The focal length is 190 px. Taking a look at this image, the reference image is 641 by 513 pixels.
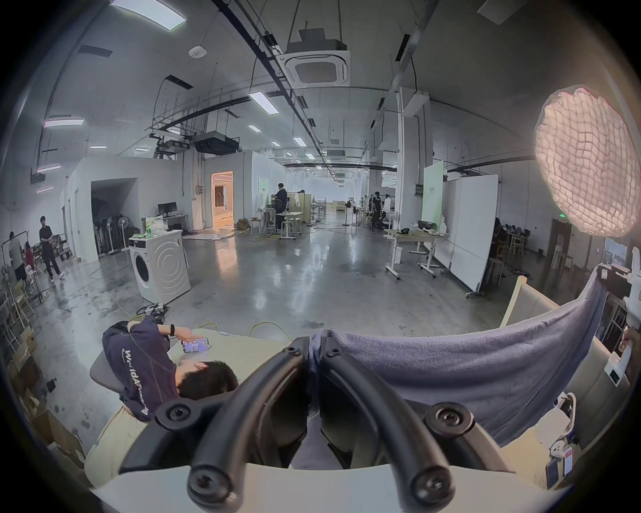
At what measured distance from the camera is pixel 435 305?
2096mm

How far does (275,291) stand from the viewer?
249.4 centimetres

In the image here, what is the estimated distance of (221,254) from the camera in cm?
397.6

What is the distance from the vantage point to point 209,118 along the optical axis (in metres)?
4.639

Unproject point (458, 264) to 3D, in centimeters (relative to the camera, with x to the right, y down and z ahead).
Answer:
(244.7, 12.9, 278.7)

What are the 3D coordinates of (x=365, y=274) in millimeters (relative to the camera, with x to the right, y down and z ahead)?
(742, 278, 3101)

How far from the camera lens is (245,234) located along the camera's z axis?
5978 millimetres

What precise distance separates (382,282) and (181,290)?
2885mm

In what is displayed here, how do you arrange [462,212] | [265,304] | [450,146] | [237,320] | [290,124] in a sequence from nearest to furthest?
[237,320] < [265,304] < [462,212] < [450,146] < [290,124]

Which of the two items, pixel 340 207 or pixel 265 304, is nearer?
pixel 265 304

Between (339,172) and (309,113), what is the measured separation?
2501 millimetres

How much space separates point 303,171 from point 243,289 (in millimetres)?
5503

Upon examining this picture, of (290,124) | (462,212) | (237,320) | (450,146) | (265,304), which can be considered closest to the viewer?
(237,320)

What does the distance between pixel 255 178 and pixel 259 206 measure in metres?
1.064

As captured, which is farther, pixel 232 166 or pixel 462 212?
pixel 232 166

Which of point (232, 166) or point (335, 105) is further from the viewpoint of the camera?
point (232, 166)

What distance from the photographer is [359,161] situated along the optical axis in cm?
650.7

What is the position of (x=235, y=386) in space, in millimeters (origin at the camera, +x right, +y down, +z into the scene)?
(-324, 489, 566)

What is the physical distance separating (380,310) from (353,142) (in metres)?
7.077

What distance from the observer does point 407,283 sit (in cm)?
275.9

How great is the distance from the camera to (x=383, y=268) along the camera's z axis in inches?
133.67

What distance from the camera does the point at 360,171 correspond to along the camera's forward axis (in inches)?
245.76

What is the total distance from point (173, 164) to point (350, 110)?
22.009 feet
